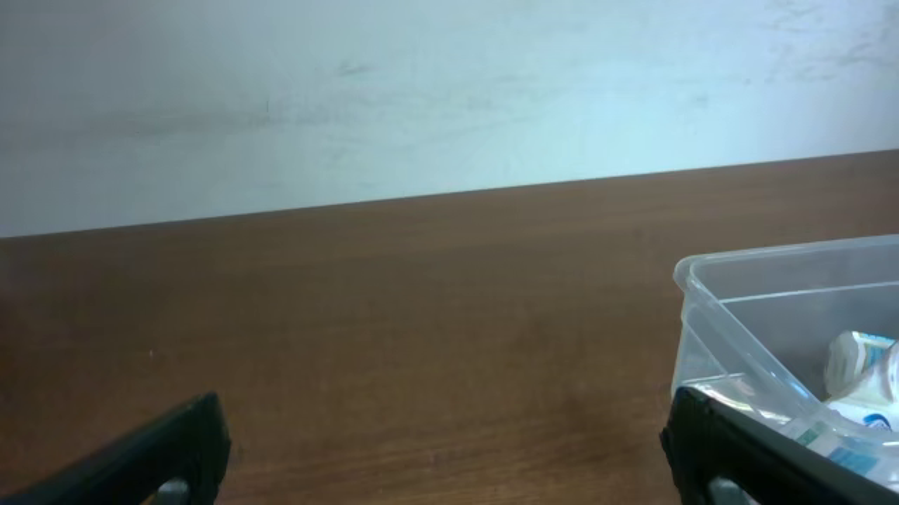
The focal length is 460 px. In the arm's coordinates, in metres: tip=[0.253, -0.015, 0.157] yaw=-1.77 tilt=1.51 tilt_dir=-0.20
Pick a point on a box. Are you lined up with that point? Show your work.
Box: at (864, 369)
Going straight down, the gripper lands: below the picture
Offset right in the picture ≈ 0.230 m
Offset up in the picture ≈ 0.125 m
Picture right, in the arm's axes = (cos(yaw), sin(yaw)) = (cos(-1.77), sin(-1.77)) = (-0.198, -0.980)
Picture up, in the arm's axes = (-sin(yaw), cos(yaw)) = (0.980, -0.198)
Move = offset right * picture right + offset up * picture up = 0.230 * (-0.198, -0.980) + 0.125 * (0.980, -0.198) = (0.077, -0.250) m
Goal = tip + move = (0.253, -0.015) + (0.077, -0.250) = (0.330, -0.265) m
Length of the move = sqrt(0.077^2 + (-0.250)^2) = 0.262 m
Lined up (within 0.02 m)? 0.262 >= 0.02, so no
